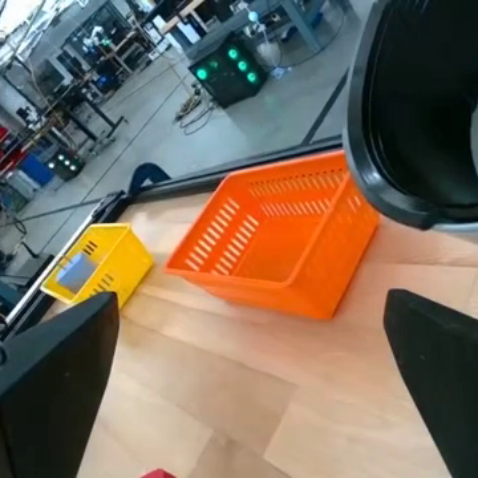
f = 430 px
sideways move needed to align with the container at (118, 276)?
12.2 cm left

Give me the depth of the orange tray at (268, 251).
37.0 cm

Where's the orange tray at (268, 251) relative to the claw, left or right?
right

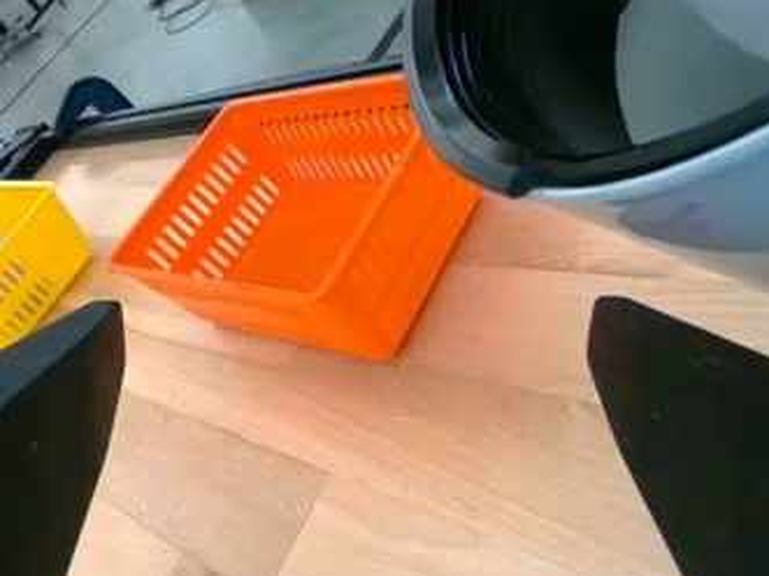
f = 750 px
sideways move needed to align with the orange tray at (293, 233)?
1.2 cm left

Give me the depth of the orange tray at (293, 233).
37.6 cm

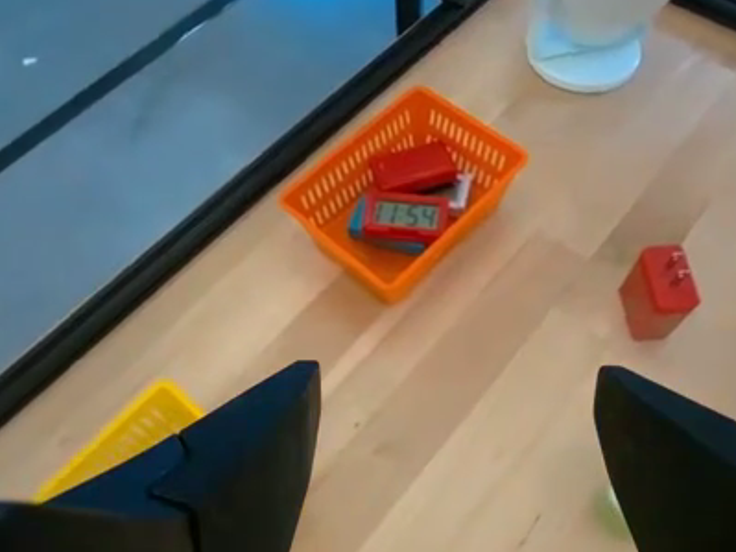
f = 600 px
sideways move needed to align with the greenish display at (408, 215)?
0.5 cm left

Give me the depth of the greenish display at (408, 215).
44.4 cm

